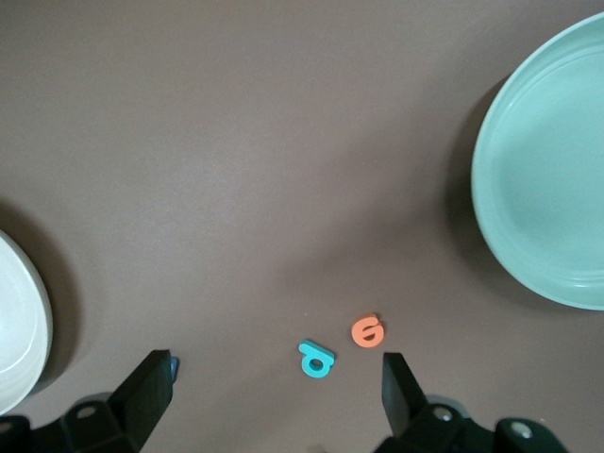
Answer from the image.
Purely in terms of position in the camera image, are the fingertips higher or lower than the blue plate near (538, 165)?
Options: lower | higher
lower
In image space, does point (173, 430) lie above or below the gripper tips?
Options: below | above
below
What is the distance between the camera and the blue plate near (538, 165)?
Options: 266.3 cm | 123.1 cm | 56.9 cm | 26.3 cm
26.3 cm
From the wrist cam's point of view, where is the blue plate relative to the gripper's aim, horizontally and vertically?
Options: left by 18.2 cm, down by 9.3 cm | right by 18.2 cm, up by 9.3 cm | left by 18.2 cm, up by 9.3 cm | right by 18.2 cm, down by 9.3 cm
right by 18.2 cm, up by 9.3 cm
